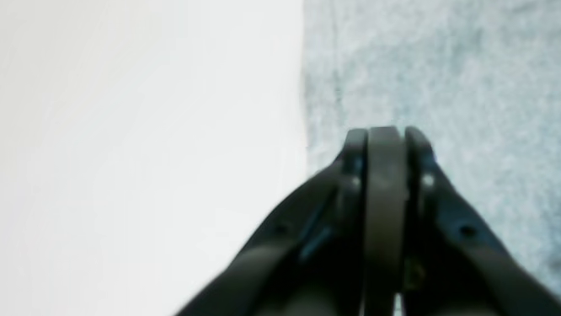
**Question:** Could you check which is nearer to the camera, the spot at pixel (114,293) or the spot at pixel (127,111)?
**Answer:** The spot at pixel (114,293)

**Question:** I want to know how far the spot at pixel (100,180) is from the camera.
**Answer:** 265 mm

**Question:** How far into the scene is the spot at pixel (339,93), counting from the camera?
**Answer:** 243 mm

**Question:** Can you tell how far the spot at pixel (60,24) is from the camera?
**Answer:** 320 mm

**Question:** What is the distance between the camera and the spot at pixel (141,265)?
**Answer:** 238 mm

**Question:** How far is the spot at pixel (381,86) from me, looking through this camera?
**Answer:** 237 mm

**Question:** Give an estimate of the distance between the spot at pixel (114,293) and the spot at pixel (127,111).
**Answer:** 101 mm

